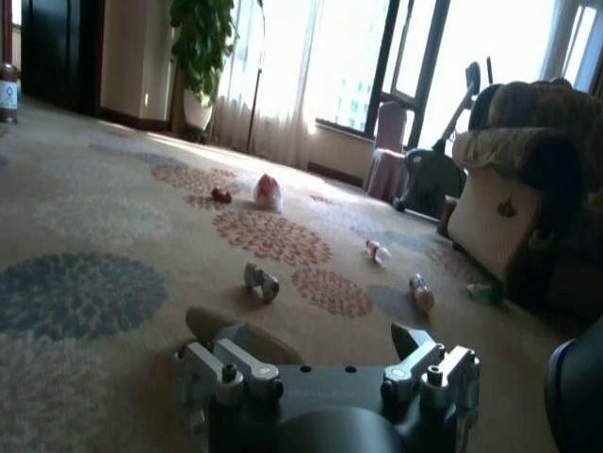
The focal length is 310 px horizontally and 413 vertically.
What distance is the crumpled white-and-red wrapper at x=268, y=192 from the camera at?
179.5 cm.

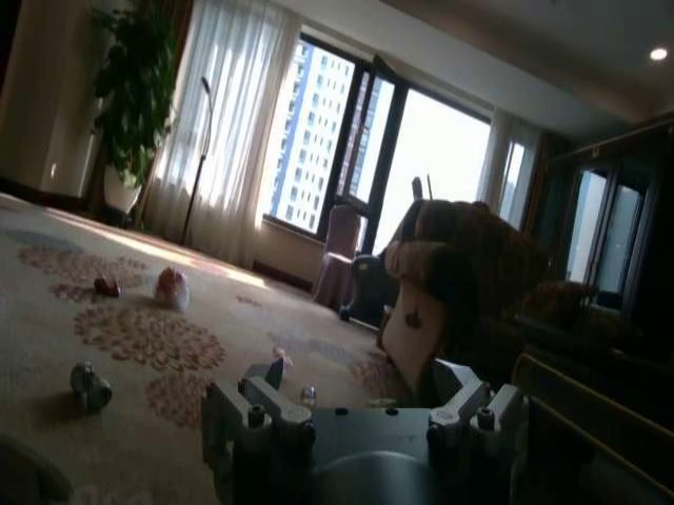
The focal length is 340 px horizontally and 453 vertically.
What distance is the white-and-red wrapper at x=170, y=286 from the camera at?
176.6 cm.

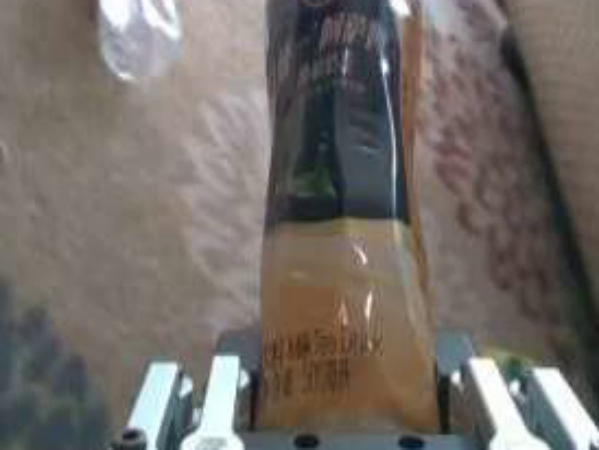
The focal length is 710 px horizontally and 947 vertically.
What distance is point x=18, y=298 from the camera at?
42.0 cm.

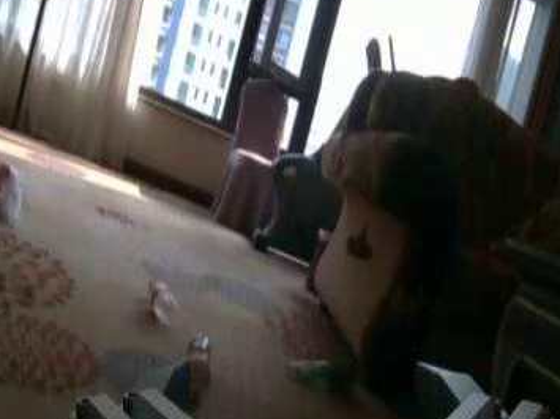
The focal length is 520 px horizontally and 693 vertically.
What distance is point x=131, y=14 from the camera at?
388.4 cm.

